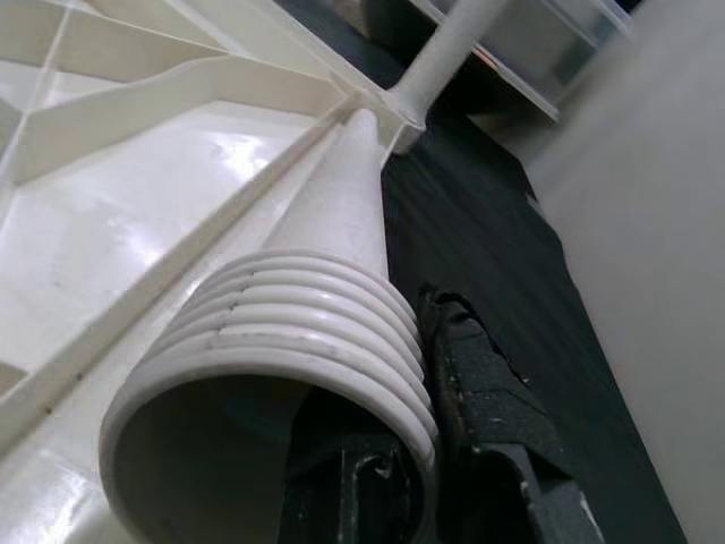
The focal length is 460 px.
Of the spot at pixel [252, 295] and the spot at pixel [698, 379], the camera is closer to the spot at pixel [252, 295].
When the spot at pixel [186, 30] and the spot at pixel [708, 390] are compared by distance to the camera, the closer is the spot at pixel [186, 30].
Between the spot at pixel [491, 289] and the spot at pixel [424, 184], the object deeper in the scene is the spot at pixel [424, 184].
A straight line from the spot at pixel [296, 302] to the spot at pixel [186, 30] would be 28.5 centimetres long.
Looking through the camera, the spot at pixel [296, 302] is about 6.5 centimetres away.
